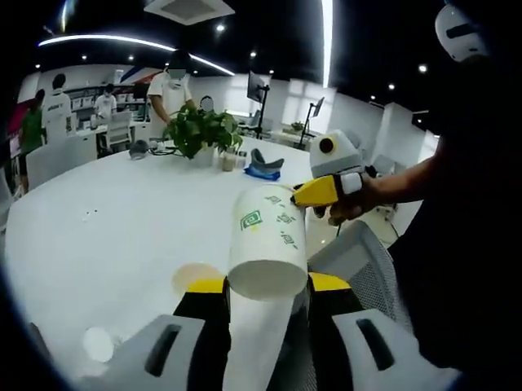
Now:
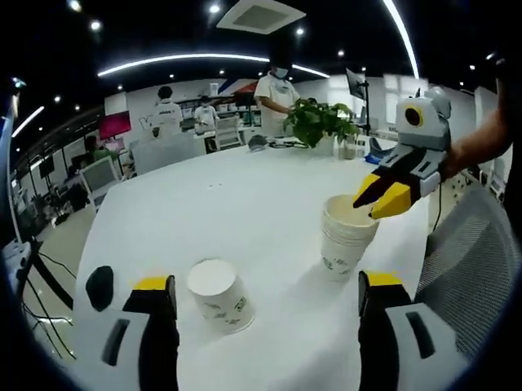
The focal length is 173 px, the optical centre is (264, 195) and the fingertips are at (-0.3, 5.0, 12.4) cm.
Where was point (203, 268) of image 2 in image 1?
[91, 337]
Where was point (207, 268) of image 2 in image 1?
[94, 339]
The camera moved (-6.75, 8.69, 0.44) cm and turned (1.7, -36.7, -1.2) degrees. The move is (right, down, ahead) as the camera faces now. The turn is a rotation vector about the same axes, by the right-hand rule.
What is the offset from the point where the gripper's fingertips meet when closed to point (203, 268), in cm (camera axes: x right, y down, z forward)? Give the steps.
In image 1: (91, 337)
Lens distortion: too large to triangulate
Depth ≈ 16.2 cm
Right of the camera ≈ -6.5 cm
Down from the camera ≈ 7.7 cm
From the fingertips = (right, down, depth) − fingertips = (-6.5, 7.7, 16.2) − (-0.3, 5.0, 12.4) = (-6.2, 2.7, 3.8) cm
Between the fingers? no
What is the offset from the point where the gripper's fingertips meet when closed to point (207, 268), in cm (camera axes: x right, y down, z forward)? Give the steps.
In image 1: (94, 339)
Lens distortion: too large to triangulate
Depth ≈ 16.1 cm
Right of the camera ≈ -6.0 cm
Down from the camera ≈ 7.7 cm
From the fingertips = (right, down, depth) − fingertips = (-6.0, 7.7, 16.1) − (-0.3, 5.0, 12.4) = (-5.7, 2.7, 3.7) cm
Between the fingers? no
